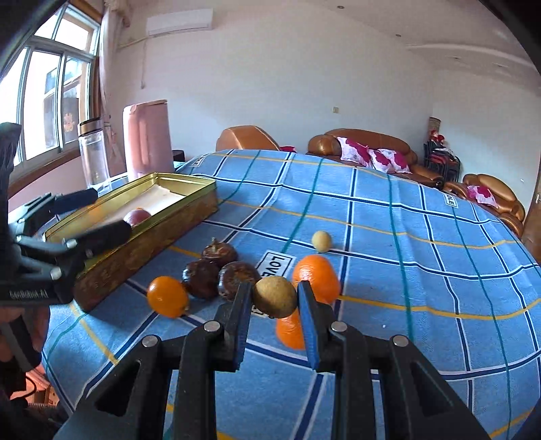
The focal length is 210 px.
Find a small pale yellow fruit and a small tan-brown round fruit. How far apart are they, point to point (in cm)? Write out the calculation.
Small pale yellow fruit: pixel (320, 240), depth: about 25.1 cm
Small tan-brown round fruit: pixel (275, 297), depth: about 10.9 cm
Difference in the image plane: about 6.3 cm
Depth difference = 25.1 - 10.9 = 14.2 cm
Straight-line distance = sqrt(difference in the image plane^2 + depth difference^2) = sqrt(6.3^2 + 14.2^2) = 15.5 cm
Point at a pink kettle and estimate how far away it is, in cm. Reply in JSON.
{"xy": [147, 138], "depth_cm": 38.6}
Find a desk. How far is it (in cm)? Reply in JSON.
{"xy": [422, 270], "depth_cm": 21.8}
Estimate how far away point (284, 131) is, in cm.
245.6
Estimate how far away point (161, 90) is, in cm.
172.2
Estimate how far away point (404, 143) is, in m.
2.69
